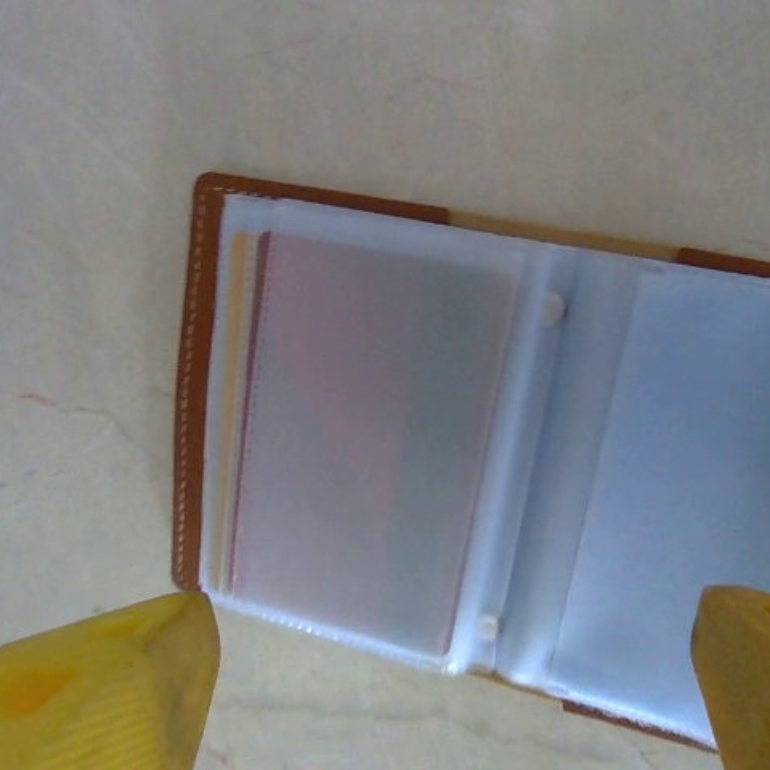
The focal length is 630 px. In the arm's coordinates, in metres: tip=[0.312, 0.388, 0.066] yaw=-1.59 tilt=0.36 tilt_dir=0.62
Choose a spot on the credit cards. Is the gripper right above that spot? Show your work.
Credit cards: pixel (363, 435)
Where the gripper would land: (496, 519)
Error right in the image ≈ -0.030 m
Error up in the image ≈ 0.015 m
Image right, in the arm's axes = (cos(yaw), sin(yaw)) = (cos(-1.59), sin(-1.59)) = (-0.019, -1.000)
Image up, in the arm's axes = (-sin(yaw), cos(yaw)) = (1.000, -0.019)
Move = error right × image right + error up × image up = -0.030 × (-0.019, -1.000) + 0.015 × (1.000, -0.019) = (0.016, 0.030) m
New position = tip + move = (0.312, 0.388) + (0.016, 0.030) = (0.328, 0.418) m
Length of the move = √(0.016² + 0.030²) = 0.034 m
Lined up (within 0.02 m)? 0.034 ≥ 0.02, so no
